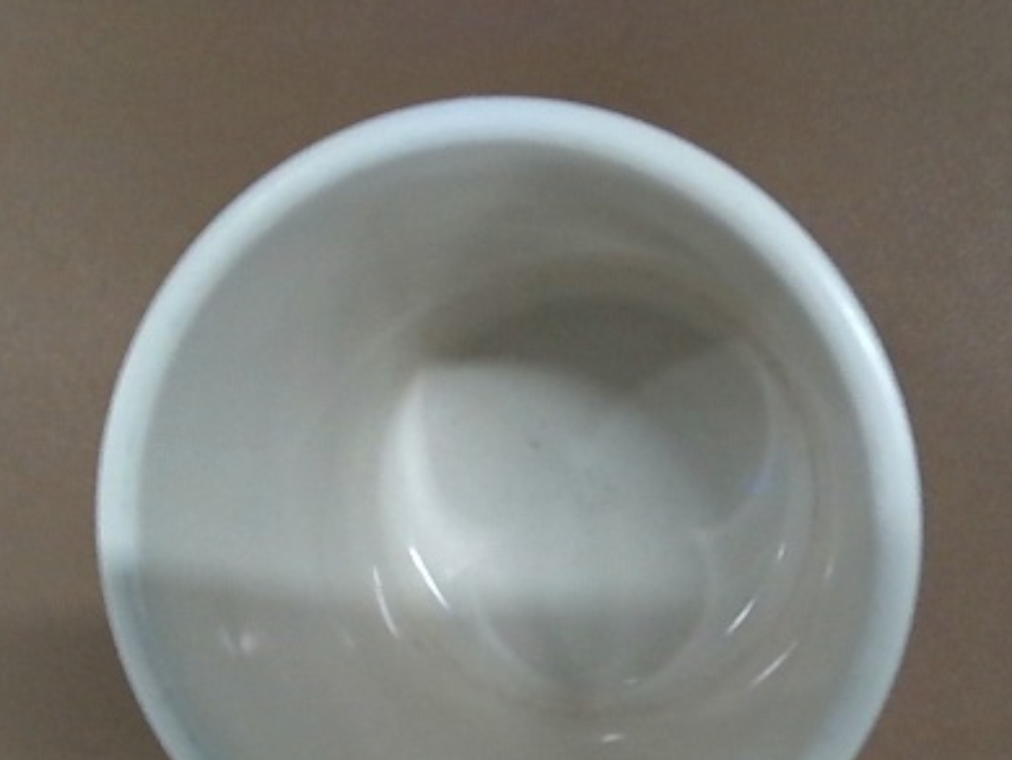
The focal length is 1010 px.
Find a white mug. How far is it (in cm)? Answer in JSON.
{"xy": [507, 499], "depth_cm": 18.4}
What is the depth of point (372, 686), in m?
0.161
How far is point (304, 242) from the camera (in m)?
0.128
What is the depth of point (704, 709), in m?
0.170
